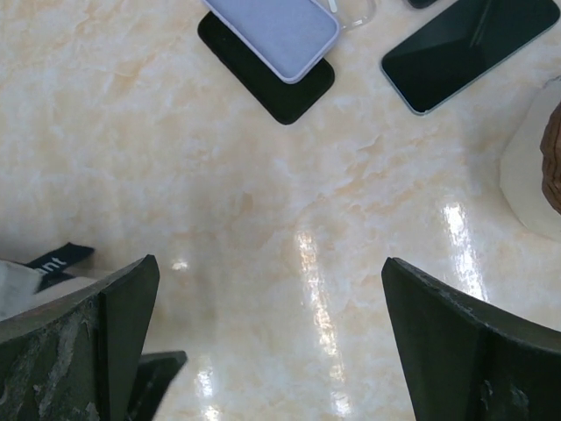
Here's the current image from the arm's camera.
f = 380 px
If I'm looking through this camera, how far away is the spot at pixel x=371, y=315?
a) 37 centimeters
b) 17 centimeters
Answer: a
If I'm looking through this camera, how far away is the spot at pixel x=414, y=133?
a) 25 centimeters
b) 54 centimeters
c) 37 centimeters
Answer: c
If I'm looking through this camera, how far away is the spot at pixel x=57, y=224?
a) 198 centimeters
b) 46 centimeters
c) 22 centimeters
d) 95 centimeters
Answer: b
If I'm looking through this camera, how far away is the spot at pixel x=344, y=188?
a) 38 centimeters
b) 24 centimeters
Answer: a
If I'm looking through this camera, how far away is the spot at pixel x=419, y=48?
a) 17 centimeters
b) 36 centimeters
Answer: b
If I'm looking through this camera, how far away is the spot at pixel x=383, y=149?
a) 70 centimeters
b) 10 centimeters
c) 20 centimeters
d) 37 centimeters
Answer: d
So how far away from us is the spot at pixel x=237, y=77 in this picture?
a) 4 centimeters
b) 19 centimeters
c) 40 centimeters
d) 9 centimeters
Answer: c
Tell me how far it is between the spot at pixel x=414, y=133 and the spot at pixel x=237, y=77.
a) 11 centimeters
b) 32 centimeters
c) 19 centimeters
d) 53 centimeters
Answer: c
